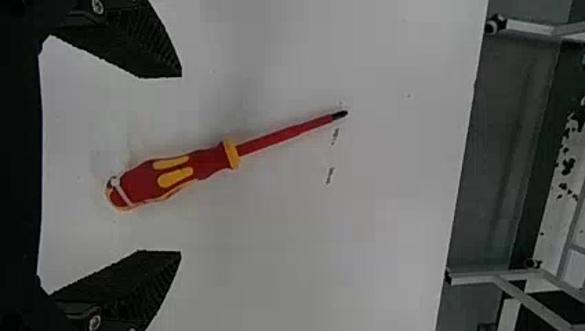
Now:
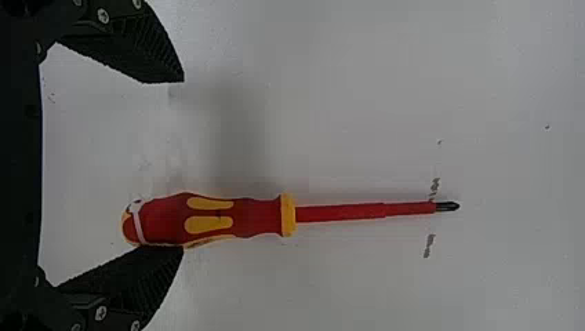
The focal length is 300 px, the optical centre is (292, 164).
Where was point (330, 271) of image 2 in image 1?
[260, 195]
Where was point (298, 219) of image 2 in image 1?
[240, 154]
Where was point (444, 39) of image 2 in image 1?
[347, 26]
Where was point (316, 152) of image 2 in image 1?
[251, 106]
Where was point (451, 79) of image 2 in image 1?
[350, 57]
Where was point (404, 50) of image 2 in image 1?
[319, 31]
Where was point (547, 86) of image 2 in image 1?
[410, 67]
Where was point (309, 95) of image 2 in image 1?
[246, 61]
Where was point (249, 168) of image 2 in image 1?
[197, 118]
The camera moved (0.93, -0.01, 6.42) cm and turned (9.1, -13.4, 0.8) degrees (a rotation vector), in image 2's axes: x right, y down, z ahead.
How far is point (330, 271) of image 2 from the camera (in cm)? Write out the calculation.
Same point in image 1: (260, 195)
Lens distortion: small
Without the rotation = (260, 195) rotated by (-9.1, 13.4, -0.8) degrees = (332, 245)
Disparity in y = 245 − 271 = -26 px
Pixels from centre = 245 − 164 = 81 px
Depth = (focal length × move down − pixels from centre × move ahead) / disparity = (300 × (-0.01) − 81 × 6.42) / (-26) = (-3 − 520.02) / (-26) = -523.02 / (-26) = 20.1 cm
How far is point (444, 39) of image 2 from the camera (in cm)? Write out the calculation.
Same point in image 1: (347, 26)
Lens distortion: small
Without the rotation = (347, 26) rotated by (-9.1, 13.4, -0.8) degrees = (417, 72)
Disparity in y = 72 − 39 = 33 px
Pixels from centre = 72 − 164 = -92 px
Depth = (focal length × move down − pixels from centre × move ahead) / disparity = (300 × (-0.01) − (-92) × 6.42) / 33 = (-3 − (-590.64)) / 33 = 587.64 / 33 = 17.8 cm
